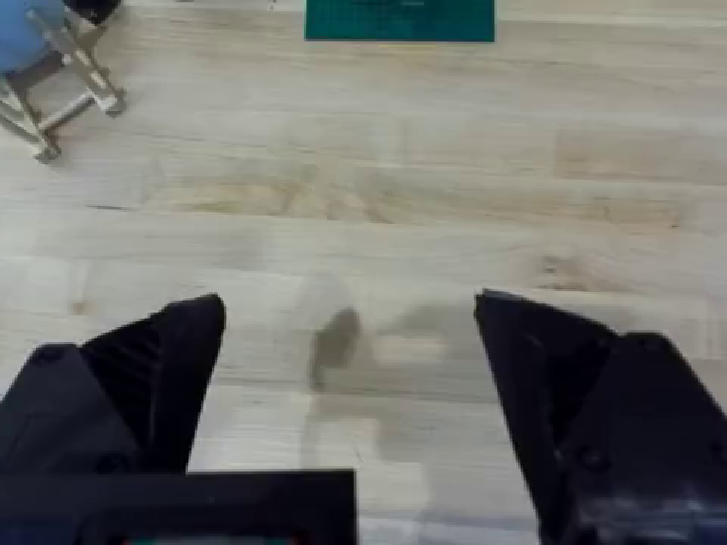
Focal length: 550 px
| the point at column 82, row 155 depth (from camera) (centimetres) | 45.9 |
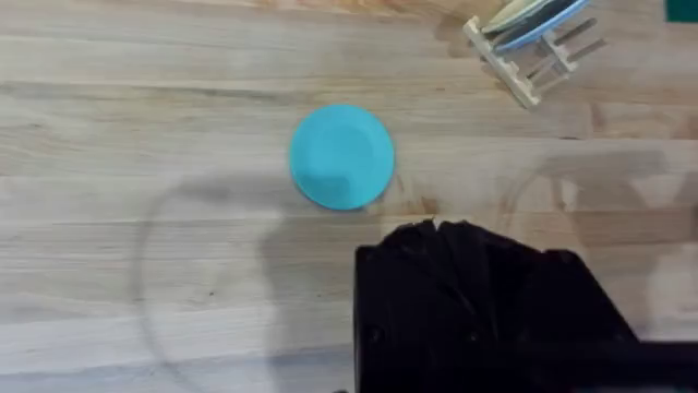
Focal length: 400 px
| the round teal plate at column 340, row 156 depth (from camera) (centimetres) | 43.5 |
